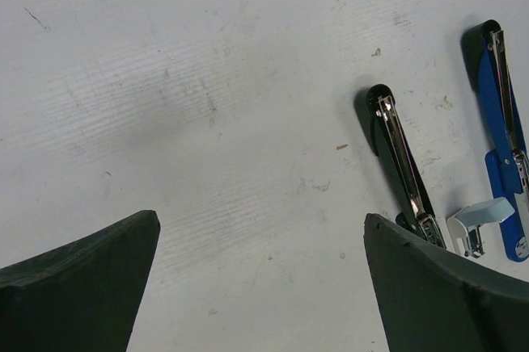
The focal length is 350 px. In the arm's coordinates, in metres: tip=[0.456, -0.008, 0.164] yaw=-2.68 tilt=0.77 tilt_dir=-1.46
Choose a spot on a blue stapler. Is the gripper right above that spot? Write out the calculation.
Blue stapler: at (525, 239)
Spot straight below the gripper: (208, 168)
Gap right in the picture ≈ 0.373 m
Gap up in the picture ≈ -0.097 m
Picture right, in the arm's axes = (cos(yaw), sin(yaw)) = (cos(-2.68), sin(-2.68)) = (-0.895, -0.445)
Picture up, in the arm's axes = (-sin(yaw), cos(yaw)) = (0.445, -0.895)
Move = gap right × picture right + gap up × picture up = 0.373 × (-0.895, -0.445) + (-0.097) × (0.445, -0.895) = (-0.377, -0.079) m
Target = tip + move = (0.456, -0.008) + (-0.377, -0.079) = (0.079, -0.087) m
Distance to move = √((-0.377)² + (-0.079)²) = 0.385 m
Lined up (within 0.02 m)? 0.385 ≥ 0.02, so no
